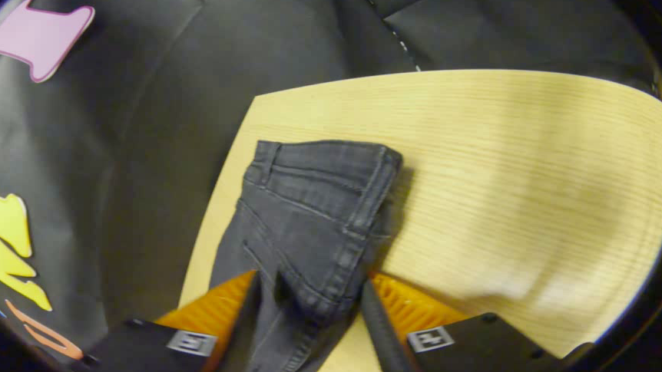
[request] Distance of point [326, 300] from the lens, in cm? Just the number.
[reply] 11.9
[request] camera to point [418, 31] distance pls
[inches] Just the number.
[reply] 19.4
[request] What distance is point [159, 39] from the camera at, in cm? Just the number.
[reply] 28.0
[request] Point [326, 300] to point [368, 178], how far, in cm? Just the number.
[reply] 7.7
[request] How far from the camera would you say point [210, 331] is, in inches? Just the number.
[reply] 2.8
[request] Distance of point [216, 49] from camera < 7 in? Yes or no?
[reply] no
